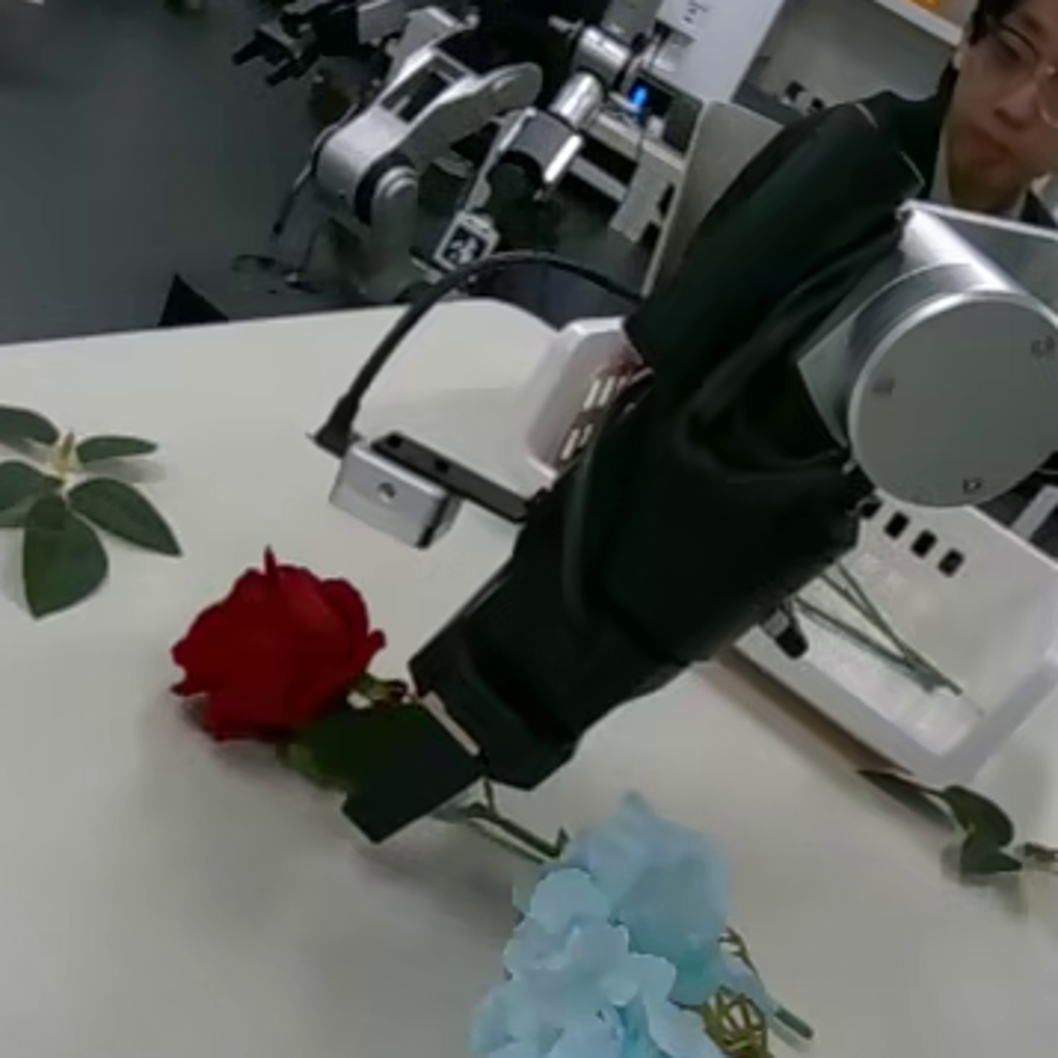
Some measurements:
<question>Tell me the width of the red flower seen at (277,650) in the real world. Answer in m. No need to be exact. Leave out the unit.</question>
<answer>0.08</answer>
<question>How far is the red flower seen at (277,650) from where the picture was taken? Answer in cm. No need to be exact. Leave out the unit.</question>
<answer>44</answer>
